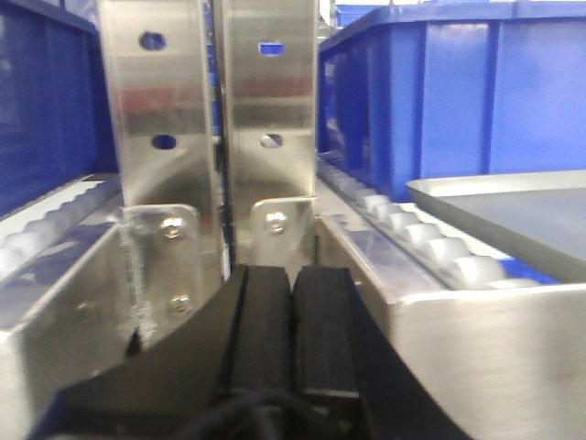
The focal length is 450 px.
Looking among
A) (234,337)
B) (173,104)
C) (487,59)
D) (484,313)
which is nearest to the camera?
(234,337)

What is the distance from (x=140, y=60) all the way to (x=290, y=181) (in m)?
0.099

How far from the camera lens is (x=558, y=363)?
16.9 cm

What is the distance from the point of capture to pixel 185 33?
22.0 centimetres

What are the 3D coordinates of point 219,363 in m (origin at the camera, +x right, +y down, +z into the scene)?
(-0.010, 0.025, 0.071)

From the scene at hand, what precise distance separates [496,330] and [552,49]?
0.318 meters

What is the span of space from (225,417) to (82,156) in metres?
0.504

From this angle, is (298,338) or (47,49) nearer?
(298,338)

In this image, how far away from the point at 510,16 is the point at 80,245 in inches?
14.27

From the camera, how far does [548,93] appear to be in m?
0.396

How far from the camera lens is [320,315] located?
0.296 ft

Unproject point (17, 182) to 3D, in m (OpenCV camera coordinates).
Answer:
(-0.222, -0.015, 0.383)

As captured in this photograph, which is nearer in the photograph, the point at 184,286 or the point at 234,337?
the point at 234,337

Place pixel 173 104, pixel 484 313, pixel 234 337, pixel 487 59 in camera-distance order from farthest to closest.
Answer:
pixel 487 59
pixel 173 104
pixel 484 313
pixel 234 337

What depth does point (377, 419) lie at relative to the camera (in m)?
0.062

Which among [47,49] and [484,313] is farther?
[47,49]

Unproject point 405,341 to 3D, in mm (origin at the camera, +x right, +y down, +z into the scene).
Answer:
(46, 53, 169)

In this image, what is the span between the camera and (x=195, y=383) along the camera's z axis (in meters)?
0.065

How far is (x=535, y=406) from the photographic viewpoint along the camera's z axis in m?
0.174

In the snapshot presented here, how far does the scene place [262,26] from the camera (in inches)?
8.48

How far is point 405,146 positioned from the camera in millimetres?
401

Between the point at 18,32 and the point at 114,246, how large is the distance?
23.3 cm

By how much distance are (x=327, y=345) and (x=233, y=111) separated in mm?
159
